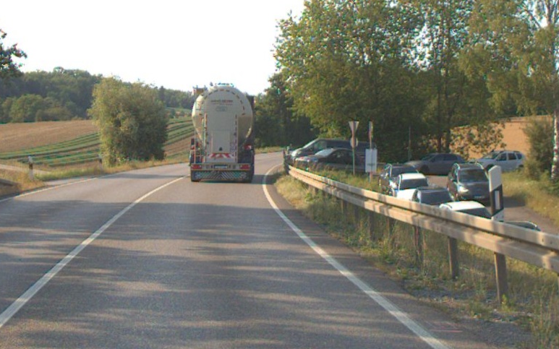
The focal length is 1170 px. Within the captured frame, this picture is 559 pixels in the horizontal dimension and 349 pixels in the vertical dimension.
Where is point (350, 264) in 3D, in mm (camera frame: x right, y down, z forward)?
(892, 1093, 14953)

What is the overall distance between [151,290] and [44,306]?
5.11 feet

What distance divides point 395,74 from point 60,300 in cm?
6860

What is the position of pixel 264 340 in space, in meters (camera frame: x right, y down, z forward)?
(-0.12, 1.23, 9.11)

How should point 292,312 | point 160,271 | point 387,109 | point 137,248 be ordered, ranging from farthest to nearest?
point 387,109 > point 137,248 > point 160,271 > point 292,312

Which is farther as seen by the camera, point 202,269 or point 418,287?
point 202,269

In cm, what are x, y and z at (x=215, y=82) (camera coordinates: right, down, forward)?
(-258, -356, 4694)

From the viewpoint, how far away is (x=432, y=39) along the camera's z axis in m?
79.9

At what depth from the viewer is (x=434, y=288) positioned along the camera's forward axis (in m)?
12.9

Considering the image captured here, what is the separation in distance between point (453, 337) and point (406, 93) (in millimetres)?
71486

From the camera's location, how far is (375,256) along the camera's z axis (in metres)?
15.8

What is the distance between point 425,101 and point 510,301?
6848 centimetres

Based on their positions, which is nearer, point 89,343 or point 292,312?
point 89,343

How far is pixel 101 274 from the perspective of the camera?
529 inches

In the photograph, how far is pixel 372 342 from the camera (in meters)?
9.09

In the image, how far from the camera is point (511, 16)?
61.1 m

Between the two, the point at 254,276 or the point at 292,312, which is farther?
the point at 254,276

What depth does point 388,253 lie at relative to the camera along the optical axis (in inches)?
657

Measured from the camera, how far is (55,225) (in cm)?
2124

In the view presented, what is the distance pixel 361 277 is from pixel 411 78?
67683 millimetres

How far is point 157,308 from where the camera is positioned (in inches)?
425

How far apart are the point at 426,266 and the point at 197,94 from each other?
32.8 m

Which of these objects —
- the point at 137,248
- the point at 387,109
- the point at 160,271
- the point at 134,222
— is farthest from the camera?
the point at 387,109
